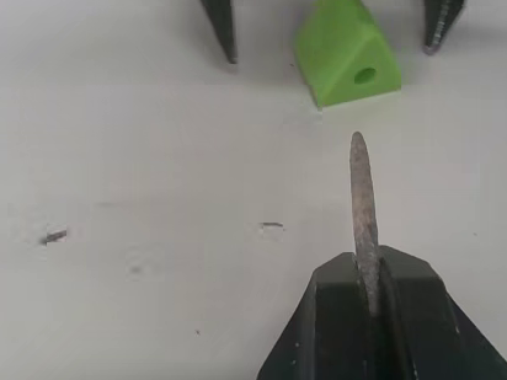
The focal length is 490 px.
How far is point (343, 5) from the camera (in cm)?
15.5
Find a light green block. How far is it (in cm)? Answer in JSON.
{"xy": [342, 51], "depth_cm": 15.5}
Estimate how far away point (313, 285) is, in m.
0.079
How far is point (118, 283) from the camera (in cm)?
13.7
